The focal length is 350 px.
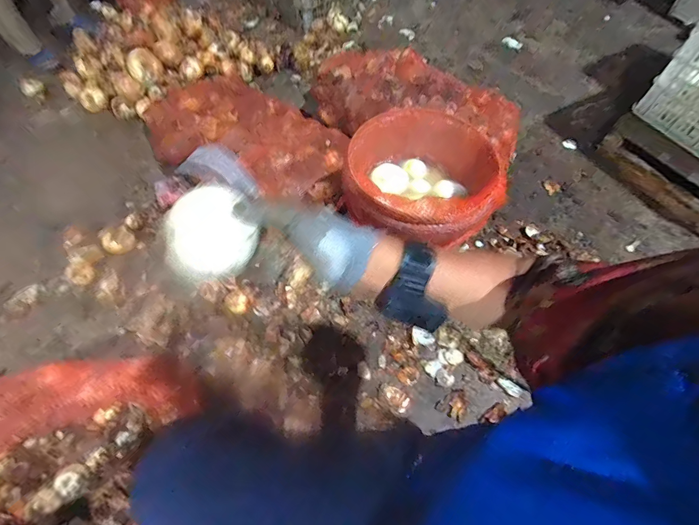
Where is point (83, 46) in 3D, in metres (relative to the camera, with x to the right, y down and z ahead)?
(-0.988, -0.798, 1.319)

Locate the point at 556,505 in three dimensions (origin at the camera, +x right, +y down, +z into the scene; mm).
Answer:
(104, 123, 174)

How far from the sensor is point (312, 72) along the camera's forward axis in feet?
4.584

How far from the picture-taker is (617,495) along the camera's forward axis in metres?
0.155

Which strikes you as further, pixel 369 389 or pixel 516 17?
pixel 516 17

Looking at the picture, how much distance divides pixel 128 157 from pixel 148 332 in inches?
25.43

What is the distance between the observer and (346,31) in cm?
151.8

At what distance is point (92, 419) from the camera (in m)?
0.667

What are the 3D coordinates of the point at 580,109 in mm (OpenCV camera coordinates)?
(820, -539, 1257)

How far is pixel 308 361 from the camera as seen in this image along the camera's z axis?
83.9 cm

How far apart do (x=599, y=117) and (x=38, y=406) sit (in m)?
1.731

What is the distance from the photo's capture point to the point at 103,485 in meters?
0.615

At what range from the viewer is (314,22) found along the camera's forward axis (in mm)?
1474

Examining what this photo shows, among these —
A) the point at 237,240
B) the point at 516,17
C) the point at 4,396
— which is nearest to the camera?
the point at 237,240

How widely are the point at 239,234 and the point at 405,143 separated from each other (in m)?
0.608

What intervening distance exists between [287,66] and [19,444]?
1388 mm

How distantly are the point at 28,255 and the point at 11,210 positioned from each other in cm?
14.0

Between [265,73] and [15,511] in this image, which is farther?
[265,73]

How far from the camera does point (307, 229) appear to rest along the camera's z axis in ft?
1.115

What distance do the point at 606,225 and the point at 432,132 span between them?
64.8 centimetres

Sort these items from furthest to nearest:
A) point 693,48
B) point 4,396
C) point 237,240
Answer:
point 693,48 → point 4,396 → point 237,240

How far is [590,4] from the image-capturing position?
6.029 ft

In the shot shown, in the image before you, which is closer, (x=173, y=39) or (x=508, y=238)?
(x=508, y=238)
